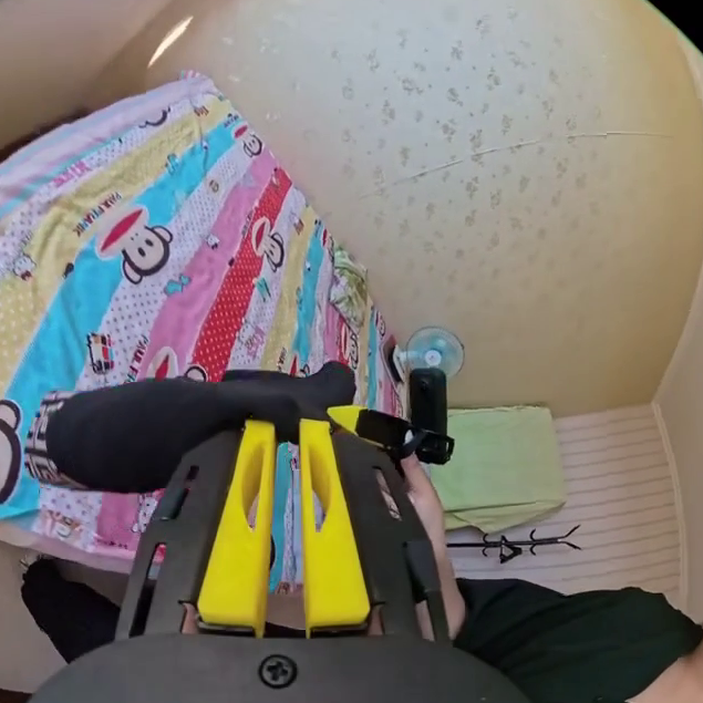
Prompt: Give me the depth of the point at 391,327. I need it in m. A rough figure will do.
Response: 1.83 m.

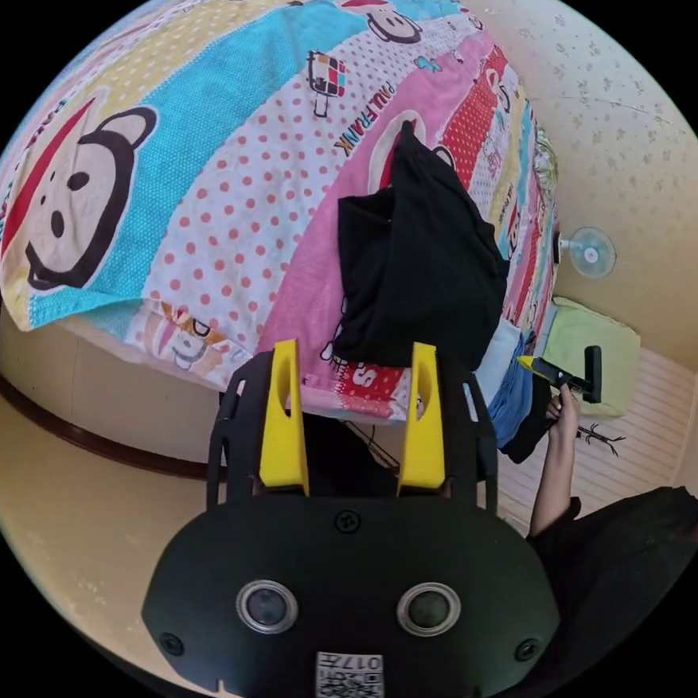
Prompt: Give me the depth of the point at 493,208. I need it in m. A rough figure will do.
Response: 0.34 m.

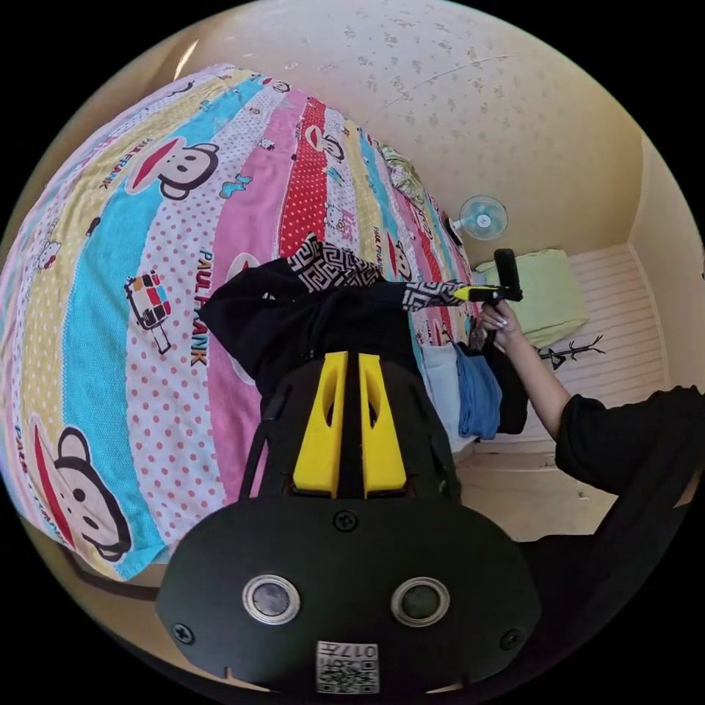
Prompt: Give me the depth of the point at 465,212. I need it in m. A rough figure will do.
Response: 0.98 m.

